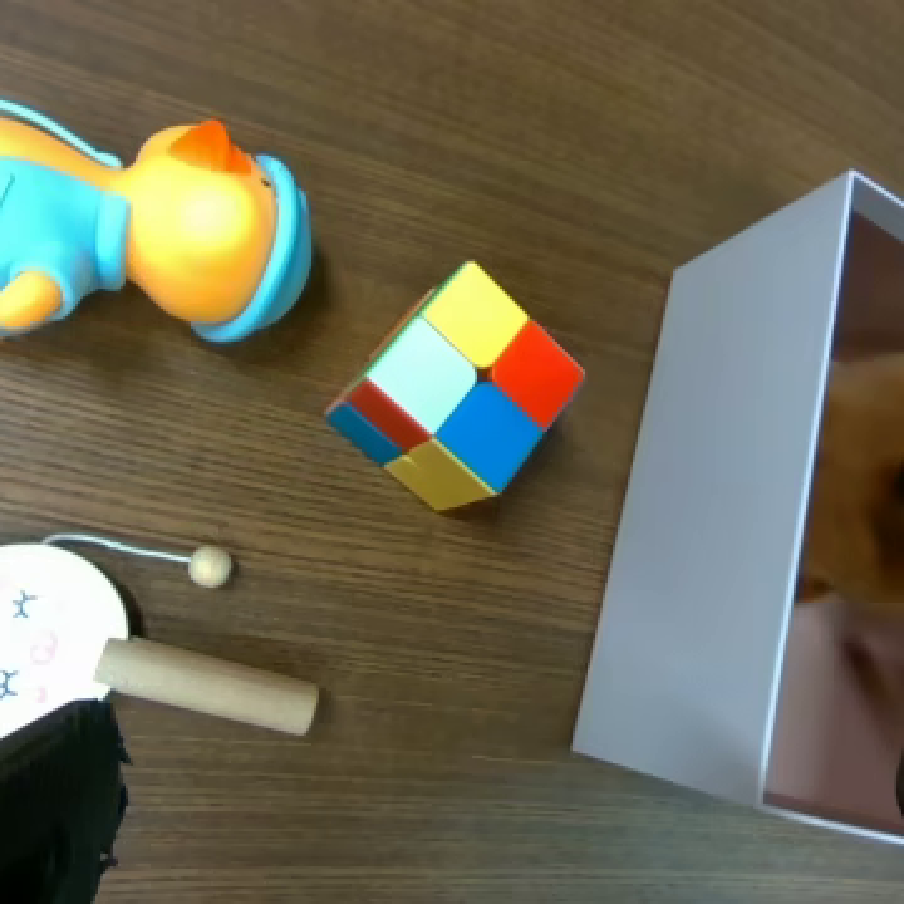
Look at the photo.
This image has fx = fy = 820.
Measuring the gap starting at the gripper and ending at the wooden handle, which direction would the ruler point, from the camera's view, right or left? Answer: left
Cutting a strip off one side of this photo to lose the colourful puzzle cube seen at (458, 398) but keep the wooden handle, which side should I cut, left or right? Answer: right
